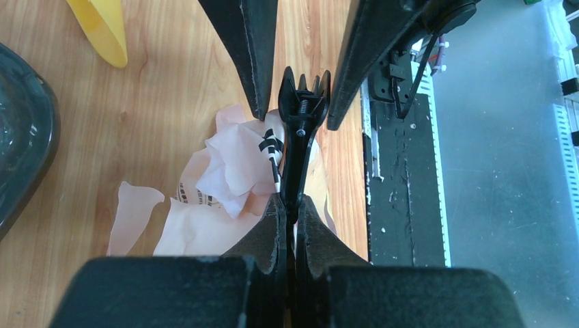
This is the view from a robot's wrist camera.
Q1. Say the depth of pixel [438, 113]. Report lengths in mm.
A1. 431 mm

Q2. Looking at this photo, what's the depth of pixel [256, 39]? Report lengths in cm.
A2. 10.6 cm

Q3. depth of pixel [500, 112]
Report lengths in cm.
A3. 49.7 cm

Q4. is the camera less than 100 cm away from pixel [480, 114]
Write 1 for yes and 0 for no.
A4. 1

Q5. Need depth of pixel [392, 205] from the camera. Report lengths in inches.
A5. 14.4 in

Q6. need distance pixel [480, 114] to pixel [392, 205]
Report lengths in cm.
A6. 24.5 cm

